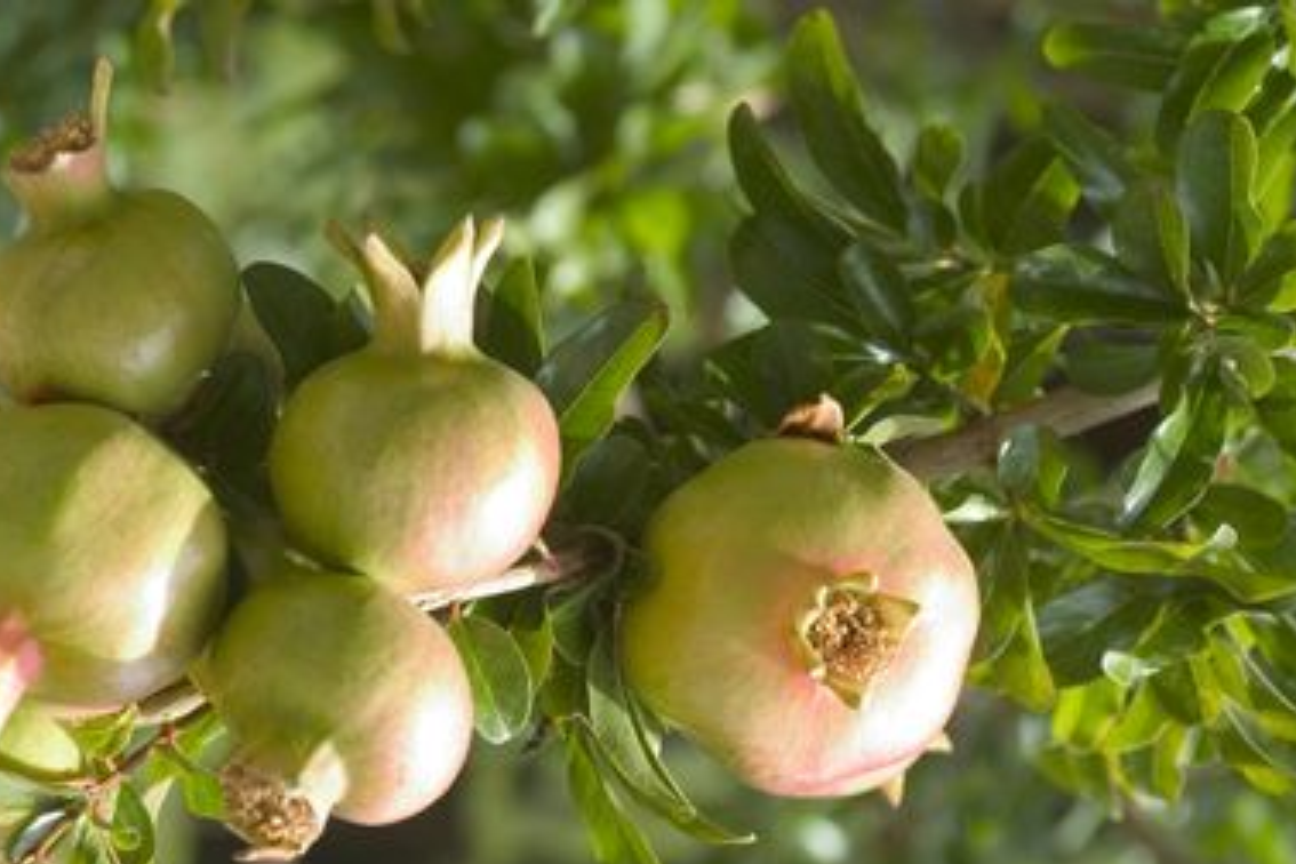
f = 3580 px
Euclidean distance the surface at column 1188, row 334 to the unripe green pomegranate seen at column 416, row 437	20.7 centimeters
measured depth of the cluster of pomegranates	75.8 centimeters
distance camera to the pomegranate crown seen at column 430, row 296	78.4 centimeters
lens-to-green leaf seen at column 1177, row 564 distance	83.3 centimeters
